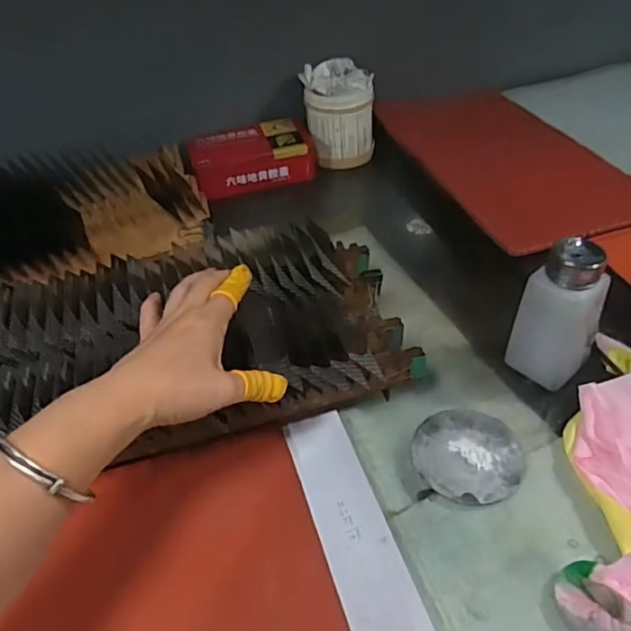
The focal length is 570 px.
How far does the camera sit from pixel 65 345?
451 mm

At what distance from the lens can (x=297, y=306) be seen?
474 mm

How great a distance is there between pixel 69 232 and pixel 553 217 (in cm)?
55.6

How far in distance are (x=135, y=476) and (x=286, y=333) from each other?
16.4cm

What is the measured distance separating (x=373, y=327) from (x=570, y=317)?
6.17 inches

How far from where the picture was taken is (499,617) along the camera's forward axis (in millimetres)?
368

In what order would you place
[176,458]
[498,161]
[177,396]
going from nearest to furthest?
[177,396], [176,458], [498,161]

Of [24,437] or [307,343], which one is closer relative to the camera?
[24,437]

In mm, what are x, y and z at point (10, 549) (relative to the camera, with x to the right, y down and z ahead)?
(-138, 106, 256)

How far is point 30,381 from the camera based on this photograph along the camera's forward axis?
16.81 inches

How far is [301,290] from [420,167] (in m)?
0.322

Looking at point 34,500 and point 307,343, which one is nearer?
point 34,500

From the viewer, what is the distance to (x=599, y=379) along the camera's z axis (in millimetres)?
481

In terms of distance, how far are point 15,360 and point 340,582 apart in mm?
298

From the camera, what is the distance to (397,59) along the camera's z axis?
1183mm

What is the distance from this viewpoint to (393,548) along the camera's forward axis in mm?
398

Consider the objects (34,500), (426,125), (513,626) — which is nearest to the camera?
(34,500)

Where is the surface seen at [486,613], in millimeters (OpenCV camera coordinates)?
(112, 195, 370)

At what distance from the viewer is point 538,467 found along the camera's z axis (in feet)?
1.454

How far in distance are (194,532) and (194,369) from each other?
0.143m

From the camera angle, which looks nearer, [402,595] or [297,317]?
[402,595]

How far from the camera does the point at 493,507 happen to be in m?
0.422

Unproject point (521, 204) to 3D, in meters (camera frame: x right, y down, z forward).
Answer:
(0.238, -0.129, 0.656)
